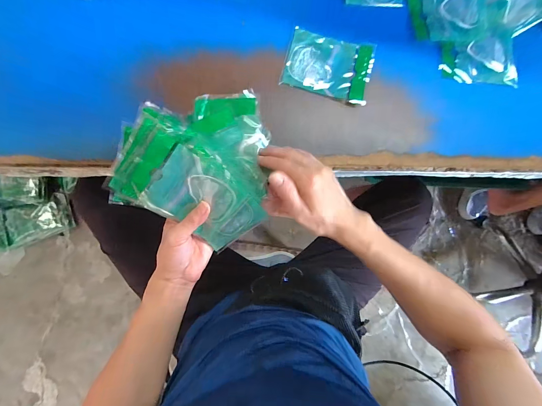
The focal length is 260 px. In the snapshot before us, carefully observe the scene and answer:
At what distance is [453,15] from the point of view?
0.46m

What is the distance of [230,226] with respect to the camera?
36.1cm

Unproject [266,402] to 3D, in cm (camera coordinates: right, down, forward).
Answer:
(-0.5, 21.4, 28.0)

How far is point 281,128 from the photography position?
0.41 meters

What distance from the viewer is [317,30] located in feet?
1.39

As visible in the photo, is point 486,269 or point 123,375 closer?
point 123,375

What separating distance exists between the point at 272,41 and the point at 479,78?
364 millimetres

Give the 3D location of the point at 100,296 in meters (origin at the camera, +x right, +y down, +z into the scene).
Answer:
(-0.666, 0.366, 1.019)

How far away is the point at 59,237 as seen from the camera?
1.02 metres

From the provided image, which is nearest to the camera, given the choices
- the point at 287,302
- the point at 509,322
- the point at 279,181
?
the point at 279,181

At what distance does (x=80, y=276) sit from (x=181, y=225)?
989 millimetres

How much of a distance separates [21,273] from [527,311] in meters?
2.08

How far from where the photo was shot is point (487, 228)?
1.18 metres

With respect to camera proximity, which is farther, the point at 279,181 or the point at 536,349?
the point at 536,349

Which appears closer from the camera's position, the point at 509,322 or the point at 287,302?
the point at 287,302

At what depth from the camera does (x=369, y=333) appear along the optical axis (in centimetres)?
111.2

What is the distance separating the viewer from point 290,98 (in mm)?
410

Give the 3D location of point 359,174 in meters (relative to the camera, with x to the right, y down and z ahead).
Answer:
(0.147, -0.047, 0.435)

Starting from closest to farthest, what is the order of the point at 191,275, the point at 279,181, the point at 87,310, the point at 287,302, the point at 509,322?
the point at 279,181 → the point at 191,275 → the point at 287,302 → the point at 87,310 → the point at 509,322

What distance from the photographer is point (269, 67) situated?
0.41 metres

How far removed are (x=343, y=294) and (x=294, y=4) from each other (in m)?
0.51

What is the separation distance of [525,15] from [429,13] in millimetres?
176

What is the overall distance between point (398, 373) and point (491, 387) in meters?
1.01
